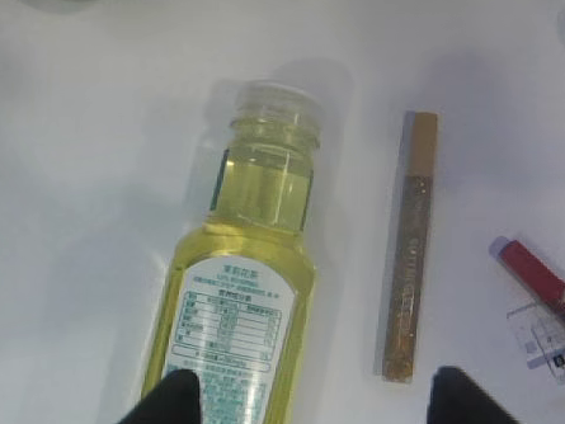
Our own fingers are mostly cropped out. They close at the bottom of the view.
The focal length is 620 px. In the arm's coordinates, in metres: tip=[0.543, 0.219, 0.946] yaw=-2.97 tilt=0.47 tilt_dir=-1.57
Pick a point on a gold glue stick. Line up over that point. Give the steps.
Gold glue stick: at (410, 262)
Where the gripper would land: (285, 359)
Offset right in the image: about 0.062 m
Offset up in the image: about 0.041 m
Image right, in the arm's axes = (cos(yaw), sin(yaw)) = (cos(-2.97), sin(-2.97)) = (-0.985, -0.171)
Image up, in the arm's axes = (-sin(yaw), cos(yaw)) = (0.171, -0.985)
Move = offset right * image right + offset up * image up = 0.062 * (-0.985, -0.171) + 0.041 * (0.171, -0.985) = (-0.054, -0.051) m
Goal = tip + move = (0.543, 0.219) + (-0.054, -0.051) = (0.489, 0.168) m
Length of the move = sqrt((-0.054)^2 + (-0.051)^2) = 0.074 m
Already lined up (within 0.02 m)? 0.074 >= 0.02, so no
